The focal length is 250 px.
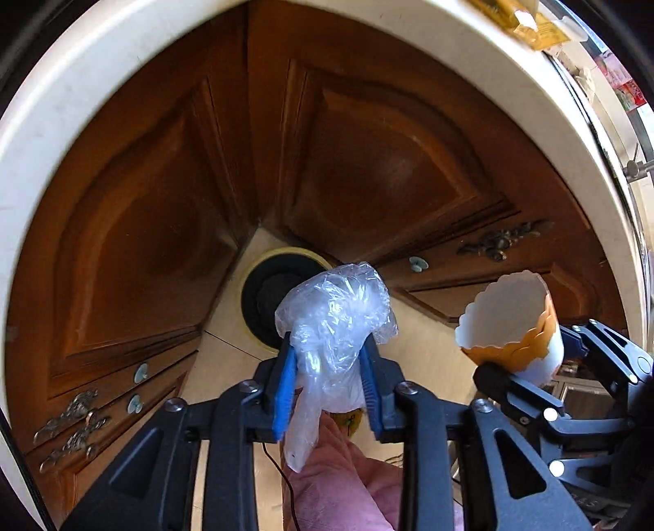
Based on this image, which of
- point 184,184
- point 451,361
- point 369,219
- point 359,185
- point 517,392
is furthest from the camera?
point 451,361

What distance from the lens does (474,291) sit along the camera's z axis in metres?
0.457

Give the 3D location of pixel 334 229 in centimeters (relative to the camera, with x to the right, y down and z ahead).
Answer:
(1.7, -9.4, 49.9)

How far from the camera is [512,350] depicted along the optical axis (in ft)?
0.292

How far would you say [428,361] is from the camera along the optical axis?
33.64 inches

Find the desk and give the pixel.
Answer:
(102, 77)

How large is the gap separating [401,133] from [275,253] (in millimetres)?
413

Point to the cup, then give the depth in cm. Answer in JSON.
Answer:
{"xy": [510, 322], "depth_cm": 9.7}

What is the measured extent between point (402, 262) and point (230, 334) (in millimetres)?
543

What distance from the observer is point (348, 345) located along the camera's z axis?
110mm

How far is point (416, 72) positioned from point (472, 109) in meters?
0.048

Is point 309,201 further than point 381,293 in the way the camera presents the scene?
Yes

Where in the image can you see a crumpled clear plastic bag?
(333, 314)

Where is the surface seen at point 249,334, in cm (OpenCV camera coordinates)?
(-16.4, 12.6, 51.7)

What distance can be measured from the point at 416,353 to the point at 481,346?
815 mm

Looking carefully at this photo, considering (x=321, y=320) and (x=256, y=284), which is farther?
(x=256, y=284)

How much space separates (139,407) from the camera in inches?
11.85

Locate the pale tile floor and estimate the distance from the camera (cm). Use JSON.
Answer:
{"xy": [229, 360], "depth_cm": 71.1}

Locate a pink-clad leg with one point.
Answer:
[348,481]

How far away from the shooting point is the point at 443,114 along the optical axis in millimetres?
152

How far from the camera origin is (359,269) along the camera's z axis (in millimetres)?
123

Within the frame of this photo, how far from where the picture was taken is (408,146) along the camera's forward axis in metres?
0.208

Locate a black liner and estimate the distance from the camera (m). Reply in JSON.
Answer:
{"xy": [269, 294], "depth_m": 0.735}
